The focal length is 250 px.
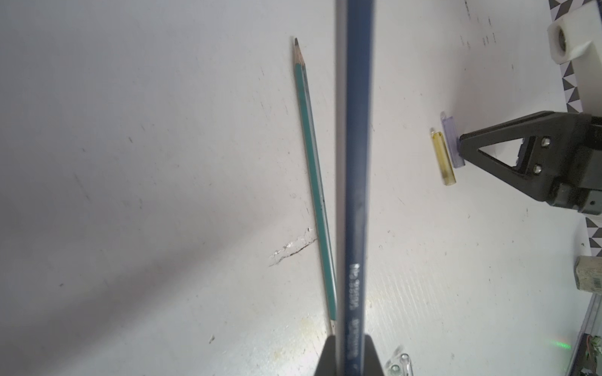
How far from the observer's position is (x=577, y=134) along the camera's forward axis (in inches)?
6.55

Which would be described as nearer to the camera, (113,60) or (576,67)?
(113,60)

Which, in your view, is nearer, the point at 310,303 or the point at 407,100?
the point at 310,303

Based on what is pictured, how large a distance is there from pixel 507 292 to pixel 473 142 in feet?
0.63

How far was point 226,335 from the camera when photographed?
0.14m

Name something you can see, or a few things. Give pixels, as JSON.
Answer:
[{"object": "dark blue pencil", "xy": [357, 155]}]

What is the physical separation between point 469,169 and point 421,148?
8.1cm

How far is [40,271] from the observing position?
0.368 feet

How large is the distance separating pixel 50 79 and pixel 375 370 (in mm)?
160

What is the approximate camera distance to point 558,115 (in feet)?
0.57

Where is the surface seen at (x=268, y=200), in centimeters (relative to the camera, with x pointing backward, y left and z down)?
(-15.5, 1.8, 0.8)

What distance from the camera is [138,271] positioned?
125mm

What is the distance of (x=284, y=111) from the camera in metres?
0.17

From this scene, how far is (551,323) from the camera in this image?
1.079 ft

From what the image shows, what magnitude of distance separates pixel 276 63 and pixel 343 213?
135mm

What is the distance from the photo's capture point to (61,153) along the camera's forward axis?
0.12 meters

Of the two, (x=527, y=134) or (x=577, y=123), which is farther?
(x=527, y=134)

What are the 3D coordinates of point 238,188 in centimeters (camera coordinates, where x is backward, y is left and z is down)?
(-14.8, 3.3, 0.1)
